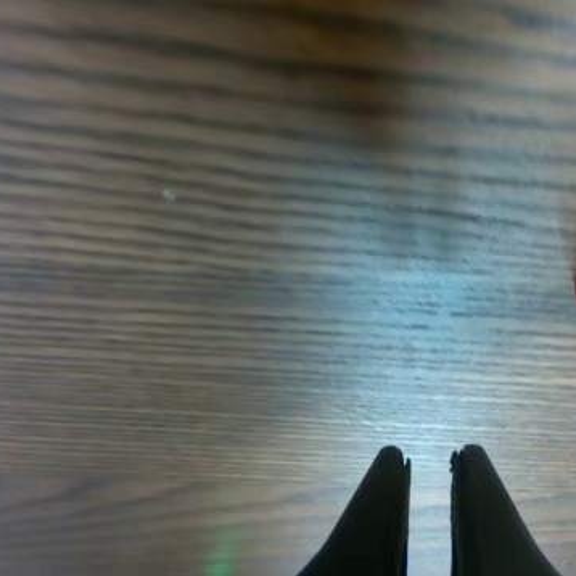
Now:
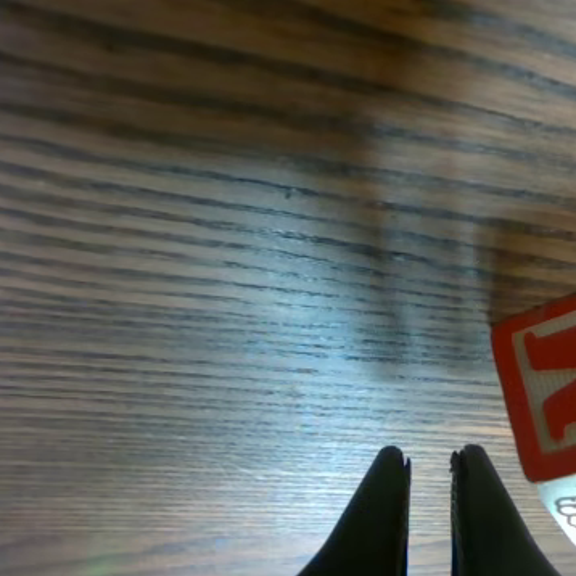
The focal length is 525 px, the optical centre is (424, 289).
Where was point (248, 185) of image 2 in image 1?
[380, 171]
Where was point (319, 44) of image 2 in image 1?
[435, 57]
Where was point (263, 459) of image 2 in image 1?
[381, 411]
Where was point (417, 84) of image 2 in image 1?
[509, 81]
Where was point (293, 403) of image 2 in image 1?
[408, 357]
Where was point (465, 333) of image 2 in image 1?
[553, 288]
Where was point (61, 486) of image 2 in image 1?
[222, 435]
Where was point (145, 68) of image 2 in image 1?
[311, 87]
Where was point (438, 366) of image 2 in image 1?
[530, 319]
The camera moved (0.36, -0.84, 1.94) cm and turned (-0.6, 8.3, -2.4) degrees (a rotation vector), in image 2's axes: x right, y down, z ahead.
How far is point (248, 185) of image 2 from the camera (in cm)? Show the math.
Same point in image 1: (380, 171)
Lens distortion: small
With the camera's turn undone = (380, 171) rotated by (0.6, -8.3, 2.4) degrees = (307, 159)
Disparity in x = 307 − 248 = 59 px
Pixels from centre = 307 − 424 = -117 px
Depth = (focal length × move right − pixels from centre × move ahead) / disparity = (525 × 0.36 − (-117) × 1.94) / 59 = (189 − (-226.98)) / 59 = 415.98 / 59 = 7.1 cm
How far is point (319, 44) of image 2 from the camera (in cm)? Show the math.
Same point in image 1: (435, 57)
Lens distortion: small
With the camera's turn undone = (435, 57) rotated by (0.6, -8.3, 2.4) degrees = (368, 48)
Disparity in x = 368 − 319 = 49 px
Pixels from centre = 368 − 424 = -56 px
Depth = (focal length × move right − pixels from centre × move ahead) / disparity = (525 × 0.36 − (-56) × 1.94) / 49 = (189 − (-108.64)) / 49 = 297.64 / 49 = 6.1 cm
